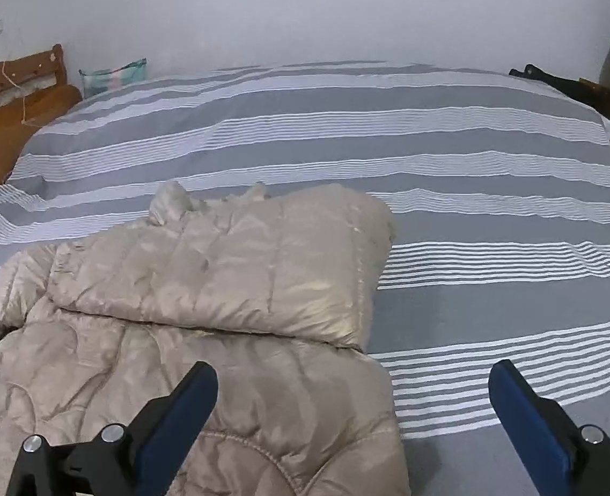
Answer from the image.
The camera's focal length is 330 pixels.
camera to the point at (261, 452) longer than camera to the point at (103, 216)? nope
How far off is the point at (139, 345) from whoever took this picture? The point at (139, 345) sits about 24.7 cm away.
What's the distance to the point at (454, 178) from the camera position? The camera is 59.8 cm from the point at (454, 178).
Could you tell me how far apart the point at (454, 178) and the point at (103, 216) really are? Just about 72.9 cm.
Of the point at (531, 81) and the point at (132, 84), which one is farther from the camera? The point at (132, 84) is more distant.
